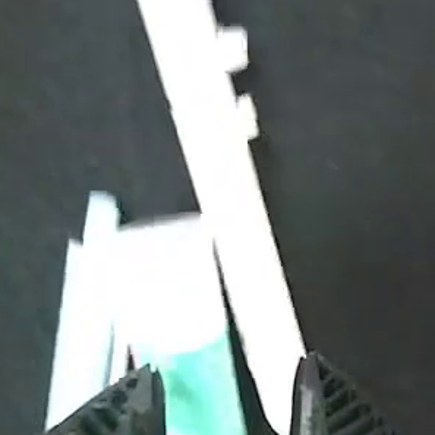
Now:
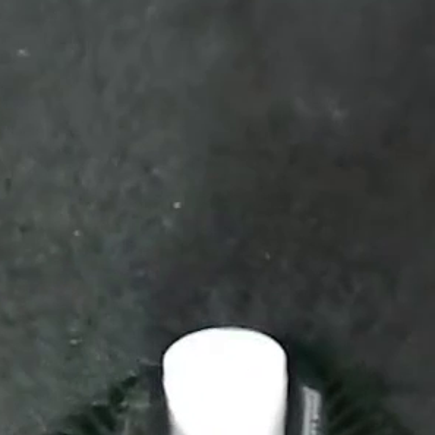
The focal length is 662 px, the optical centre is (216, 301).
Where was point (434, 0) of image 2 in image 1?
out of view
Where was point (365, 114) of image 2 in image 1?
out of view
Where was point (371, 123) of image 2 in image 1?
out of view
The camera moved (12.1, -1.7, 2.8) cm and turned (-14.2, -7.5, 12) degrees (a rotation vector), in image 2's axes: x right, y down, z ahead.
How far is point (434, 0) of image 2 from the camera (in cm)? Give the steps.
Same point in image 1: out of view, so can't triangulate
Depth ≈ 8.9 cm
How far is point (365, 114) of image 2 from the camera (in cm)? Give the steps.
Same point in image 1: out of view, so can't triangulate
Depth ≈ 9.7 cm
